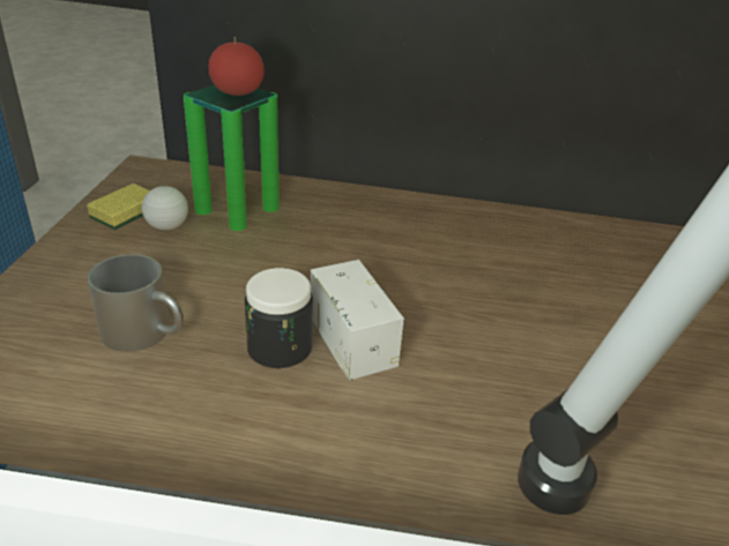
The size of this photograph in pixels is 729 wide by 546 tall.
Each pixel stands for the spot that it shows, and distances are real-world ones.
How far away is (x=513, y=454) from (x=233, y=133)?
578 mm

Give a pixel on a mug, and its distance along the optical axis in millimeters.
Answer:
(134, 309), 788 millimeters

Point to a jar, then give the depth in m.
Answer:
[279, 318], 0.760 m

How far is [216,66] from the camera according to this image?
0.95 meters

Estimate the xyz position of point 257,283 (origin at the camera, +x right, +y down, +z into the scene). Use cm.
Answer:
(-12.4, 1.2, 78.1)

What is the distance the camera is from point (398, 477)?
2.258 feet

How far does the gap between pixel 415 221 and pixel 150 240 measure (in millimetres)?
416

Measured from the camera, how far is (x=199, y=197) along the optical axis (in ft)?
3.51

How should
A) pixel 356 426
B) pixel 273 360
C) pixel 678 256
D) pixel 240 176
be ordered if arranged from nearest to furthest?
pixel 678 256 → pixel 356 426 → pixel 273 360 → pixel 240 176

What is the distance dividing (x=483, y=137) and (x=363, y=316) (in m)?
0.65

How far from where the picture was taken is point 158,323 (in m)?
0.82

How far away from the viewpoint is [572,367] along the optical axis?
83.6cm

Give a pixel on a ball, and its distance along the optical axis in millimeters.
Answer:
(164,208), 1001 millimeters

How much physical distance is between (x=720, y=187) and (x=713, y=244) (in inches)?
1.52

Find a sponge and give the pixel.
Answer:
[118, 207]

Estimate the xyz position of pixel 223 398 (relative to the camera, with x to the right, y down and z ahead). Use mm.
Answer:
(-158, 142, 765)

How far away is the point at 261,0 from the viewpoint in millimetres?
1218

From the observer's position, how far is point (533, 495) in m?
0.66

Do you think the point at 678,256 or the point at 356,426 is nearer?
the point at 678,256

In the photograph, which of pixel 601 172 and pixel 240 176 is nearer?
pixel 240 176

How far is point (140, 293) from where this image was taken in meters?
0.78
